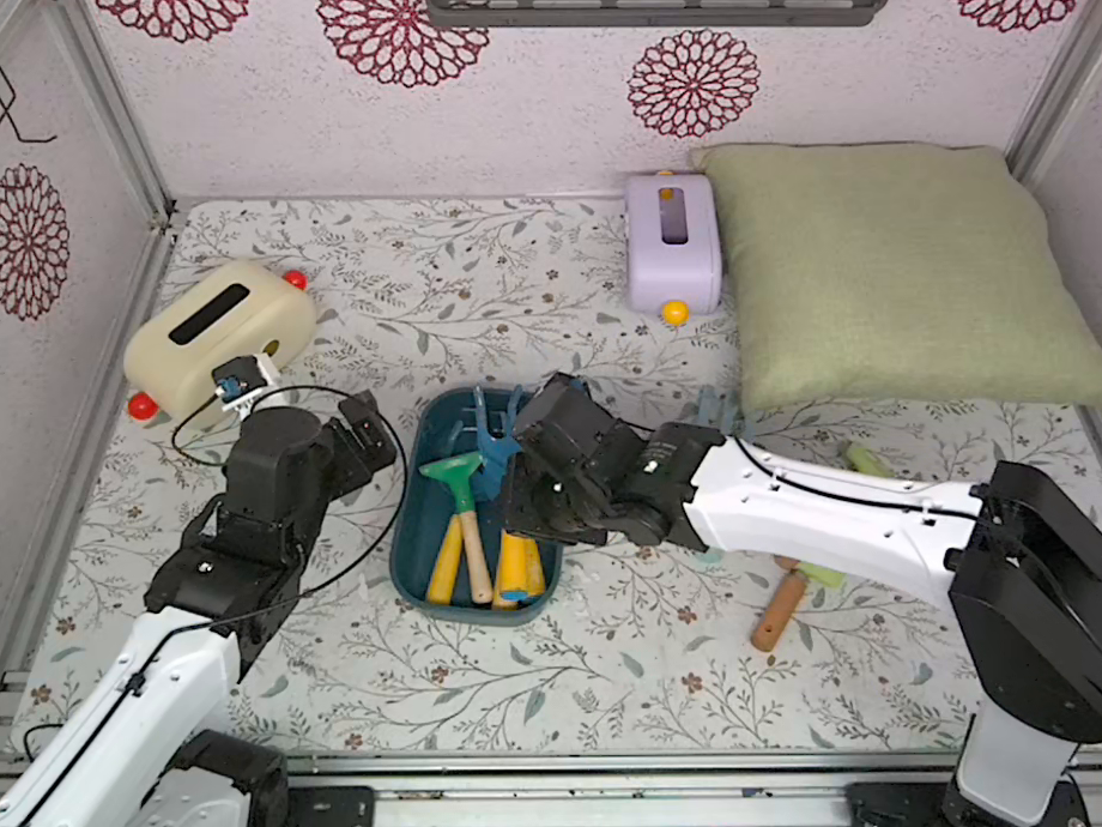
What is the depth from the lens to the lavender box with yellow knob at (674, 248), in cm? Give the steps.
Opposite edges: (623, 248), (724, 248)
Real size ≈ 11.9 cm
Apparent size = 724 - 623 = 101 px
Focal length ≈ 890 px
Distance = focal length * real size / apparent size = 890 * 11.9 / 101 = 104.9 cm
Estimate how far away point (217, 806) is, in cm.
61.8
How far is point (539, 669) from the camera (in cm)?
84.7
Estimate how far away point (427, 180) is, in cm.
126.3
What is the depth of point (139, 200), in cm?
123.5
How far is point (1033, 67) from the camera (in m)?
1.13
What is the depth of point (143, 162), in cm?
120.1
